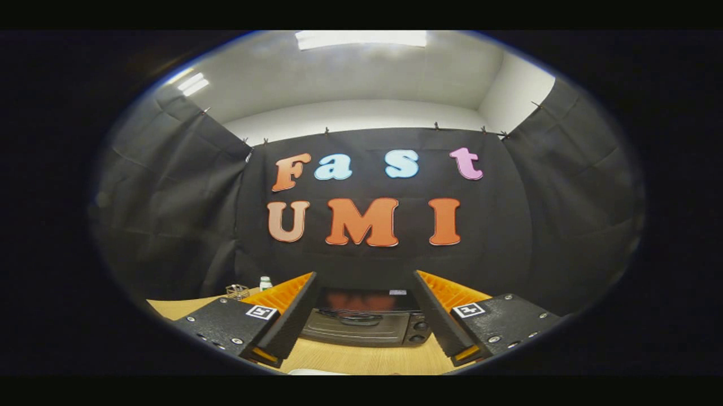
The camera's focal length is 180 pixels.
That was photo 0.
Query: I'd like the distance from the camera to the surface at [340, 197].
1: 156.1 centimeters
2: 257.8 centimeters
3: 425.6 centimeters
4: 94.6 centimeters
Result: 4
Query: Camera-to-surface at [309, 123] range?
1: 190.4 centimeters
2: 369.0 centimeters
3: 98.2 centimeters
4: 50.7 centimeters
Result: 1
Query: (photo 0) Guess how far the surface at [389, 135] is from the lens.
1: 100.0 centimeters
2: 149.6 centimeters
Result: 1
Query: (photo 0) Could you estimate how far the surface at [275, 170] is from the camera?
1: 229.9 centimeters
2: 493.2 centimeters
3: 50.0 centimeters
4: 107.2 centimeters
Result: 4
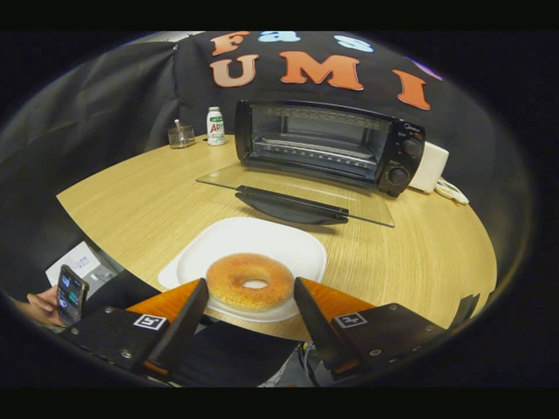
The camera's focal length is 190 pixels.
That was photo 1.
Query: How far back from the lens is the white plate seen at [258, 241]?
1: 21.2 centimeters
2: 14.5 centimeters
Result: 1
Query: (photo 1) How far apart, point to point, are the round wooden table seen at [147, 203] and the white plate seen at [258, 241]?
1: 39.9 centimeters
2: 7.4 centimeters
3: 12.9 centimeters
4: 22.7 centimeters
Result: 4
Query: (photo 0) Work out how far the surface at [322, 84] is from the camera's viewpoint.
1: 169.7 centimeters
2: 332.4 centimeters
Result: 1
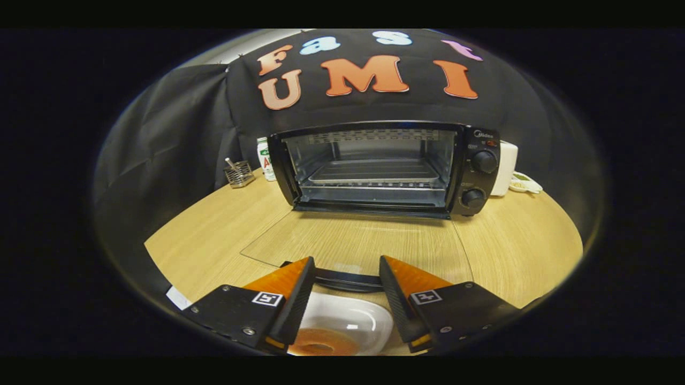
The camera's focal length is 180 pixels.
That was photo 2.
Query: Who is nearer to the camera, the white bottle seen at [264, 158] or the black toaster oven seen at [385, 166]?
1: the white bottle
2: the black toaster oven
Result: 2
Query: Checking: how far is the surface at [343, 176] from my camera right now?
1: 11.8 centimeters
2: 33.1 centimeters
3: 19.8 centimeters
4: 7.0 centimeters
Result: 2
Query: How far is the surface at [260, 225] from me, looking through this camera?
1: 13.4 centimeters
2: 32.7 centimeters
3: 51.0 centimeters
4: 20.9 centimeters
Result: 2
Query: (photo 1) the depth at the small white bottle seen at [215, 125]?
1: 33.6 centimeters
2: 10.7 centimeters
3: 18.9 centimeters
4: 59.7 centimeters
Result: 4
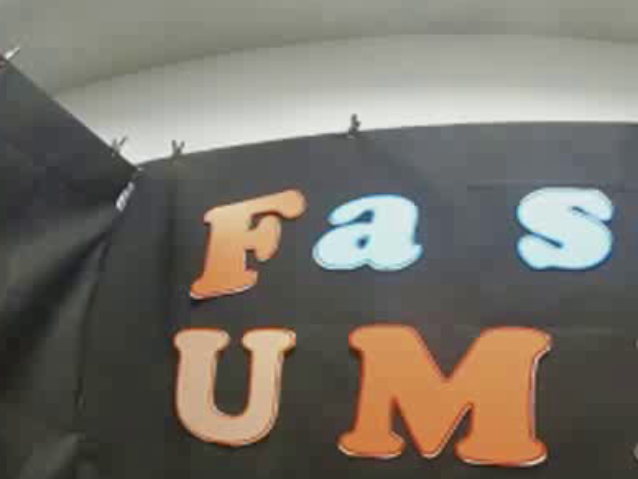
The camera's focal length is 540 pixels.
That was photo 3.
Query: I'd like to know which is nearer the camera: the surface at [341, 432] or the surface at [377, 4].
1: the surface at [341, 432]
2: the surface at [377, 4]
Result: 1
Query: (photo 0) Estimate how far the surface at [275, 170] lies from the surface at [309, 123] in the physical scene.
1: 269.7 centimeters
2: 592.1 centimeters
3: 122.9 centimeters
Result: 3
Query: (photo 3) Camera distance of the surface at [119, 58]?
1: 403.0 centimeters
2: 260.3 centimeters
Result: 2
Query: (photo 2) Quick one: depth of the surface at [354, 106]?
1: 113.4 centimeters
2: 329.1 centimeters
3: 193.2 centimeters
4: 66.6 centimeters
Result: 4
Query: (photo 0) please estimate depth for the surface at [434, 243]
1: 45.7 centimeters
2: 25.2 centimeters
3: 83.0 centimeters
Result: 3
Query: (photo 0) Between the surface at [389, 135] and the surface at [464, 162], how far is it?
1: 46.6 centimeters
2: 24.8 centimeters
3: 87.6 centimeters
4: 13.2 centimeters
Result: 1
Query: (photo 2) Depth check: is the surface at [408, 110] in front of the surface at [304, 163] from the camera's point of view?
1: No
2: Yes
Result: 1
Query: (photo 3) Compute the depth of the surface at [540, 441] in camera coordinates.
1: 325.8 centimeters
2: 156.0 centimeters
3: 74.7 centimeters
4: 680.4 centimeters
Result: 3
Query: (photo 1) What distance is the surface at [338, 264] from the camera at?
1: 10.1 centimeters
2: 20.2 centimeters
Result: 2
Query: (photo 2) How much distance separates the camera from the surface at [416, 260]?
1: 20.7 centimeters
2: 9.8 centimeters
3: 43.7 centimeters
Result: 1
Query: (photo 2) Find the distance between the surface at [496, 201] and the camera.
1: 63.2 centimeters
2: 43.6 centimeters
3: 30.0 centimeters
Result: 3
